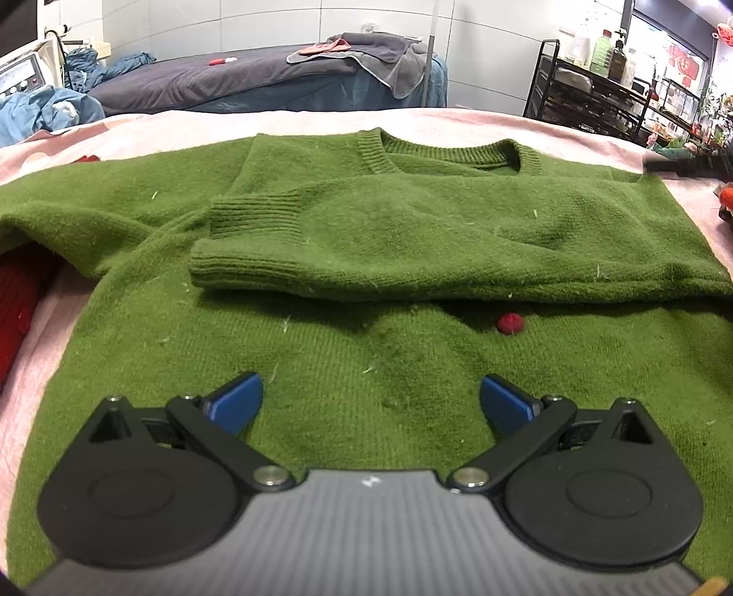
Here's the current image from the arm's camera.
- distance the green sweater near (412, 239) to point (418, 46): 0.923 m.
- 3D distance between point (223, 338) and the little red ball near (510, 323): 0.141 m.
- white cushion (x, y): No white cushion in view.
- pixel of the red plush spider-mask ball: Not in this picture.
